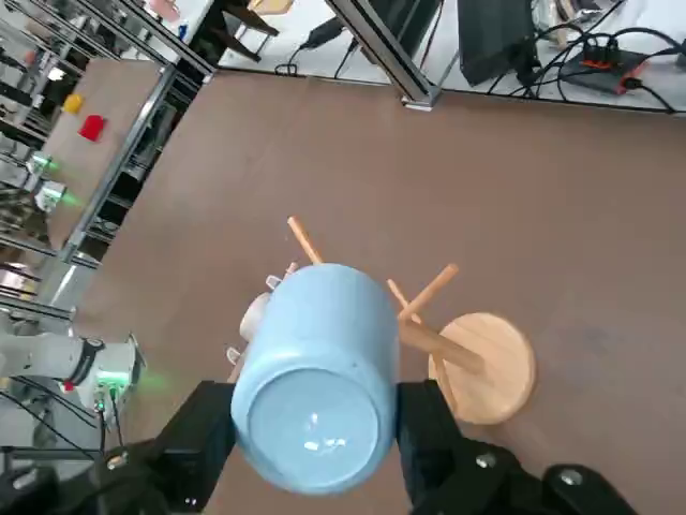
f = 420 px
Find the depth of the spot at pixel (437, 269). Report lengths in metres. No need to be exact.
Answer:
0.68 meters
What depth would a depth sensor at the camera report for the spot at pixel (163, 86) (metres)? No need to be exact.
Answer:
2.28 meters
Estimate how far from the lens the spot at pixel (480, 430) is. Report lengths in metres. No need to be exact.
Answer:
0.55 meters
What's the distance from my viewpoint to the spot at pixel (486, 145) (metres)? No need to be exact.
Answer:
0.71 meters
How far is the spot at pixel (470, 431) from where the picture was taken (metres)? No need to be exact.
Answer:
0.56 meters
